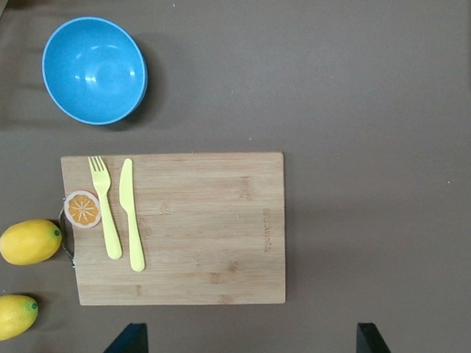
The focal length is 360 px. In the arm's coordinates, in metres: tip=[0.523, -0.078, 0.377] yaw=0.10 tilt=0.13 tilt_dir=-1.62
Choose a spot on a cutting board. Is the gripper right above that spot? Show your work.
Cutting board: at (210, 208)
Spot straight below the gripper: (272, 185)
Offset right in the image ≈ -0.094 m
Offset up in the image ≈ -0.033 m
Image right, in the arm's axes = (cos(yaw), sin(yaw)) = (cos(0.10), sin(0.10)) = (0.995, 0.100)
Image up, in the arm's axes = (-sin(yaw), cos(yaw)) = (-0.100, 0.995)
Move = offset right × image right + offset up × image up = -0.094 × (0.995, 0.100) + (-0.033) × (-0.100, 0.995) = (-0.090, -0.042) m
Goal = tip + move = (0.523, -0.078) + (-0.090, -0.042) = (0.433, -0.120) m
Length of the move = √((-0.090)² + (-0.042)²) = 0.099 m
Lined up (within 0.02 m)? 0.099 ≥ 0.02, so no
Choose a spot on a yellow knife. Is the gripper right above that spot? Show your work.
Yellow knife: at (127, 184)
Spot straight below the gripper: (272, 185)
Offset right in the image ≈ -0.214 m
Offset up in the image ≈ 0.007 m
Image right, in the arm's axes = (cos(yaw), sin(yaw)) = (cos(0.10), sin(0.10)) = (0.995, 0.100)
Image up, in the arm's axes = (-sin(yaw), cos(yaw)) = (-0.100, 0.995)
Move = offset right × image right + offset up × image up = -0.214 × (0.995, 0.100) + 0.007 × (-0.100, 0.995) = (-0.214, -0.014) m
Goal = tip + move = (0.523, -0.078) + (-0.214, -0.014) = (0.309, -0.092) m
Length of the move = √((-0.214)² + (-0.014)²) = 0.214 m
Lined up (within 0.02 m)? 0.214 ≥ 0.02, so no
